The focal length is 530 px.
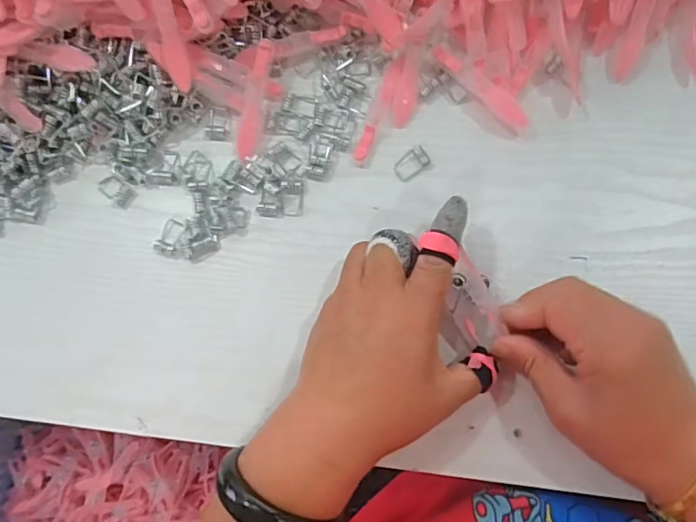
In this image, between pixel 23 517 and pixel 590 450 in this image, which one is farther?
pixel 23 517

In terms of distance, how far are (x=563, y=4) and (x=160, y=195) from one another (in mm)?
288

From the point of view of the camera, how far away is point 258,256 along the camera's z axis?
348 mm

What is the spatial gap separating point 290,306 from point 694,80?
0.963 ft

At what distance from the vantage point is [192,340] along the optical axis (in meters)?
0.347

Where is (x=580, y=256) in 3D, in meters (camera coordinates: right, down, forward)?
(0.143, -0.003, 0.314)

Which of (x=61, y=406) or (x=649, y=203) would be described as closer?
(x=649, y=203)

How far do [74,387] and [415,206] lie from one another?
24.8 cm

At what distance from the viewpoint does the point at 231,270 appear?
1.147ft

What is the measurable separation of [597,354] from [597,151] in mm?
147

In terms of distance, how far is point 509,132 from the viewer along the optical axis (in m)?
0.333

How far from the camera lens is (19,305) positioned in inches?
14.65

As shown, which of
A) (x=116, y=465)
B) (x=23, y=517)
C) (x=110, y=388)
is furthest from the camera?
(x=23, y=517)

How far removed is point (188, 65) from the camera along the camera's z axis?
1.140 feet

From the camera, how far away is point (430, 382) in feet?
0.884

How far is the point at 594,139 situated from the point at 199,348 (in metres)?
0.285

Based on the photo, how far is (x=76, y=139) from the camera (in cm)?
36.9

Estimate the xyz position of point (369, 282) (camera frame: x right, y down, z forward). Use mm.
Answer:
(12, 12, 283)

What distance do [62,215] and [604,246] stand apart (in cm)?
35.7

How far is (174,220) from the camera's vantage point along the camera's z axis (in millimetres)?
358

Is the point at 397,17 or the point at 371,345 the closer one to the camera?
the point at 371,345

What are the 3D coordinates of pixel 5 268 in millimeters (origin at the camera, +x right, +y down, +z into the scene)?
(-230, 5, 378)

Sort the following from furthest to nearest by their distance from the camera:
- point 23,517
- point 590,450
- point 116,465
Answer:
point 23,517
point 116,465
point 590,450
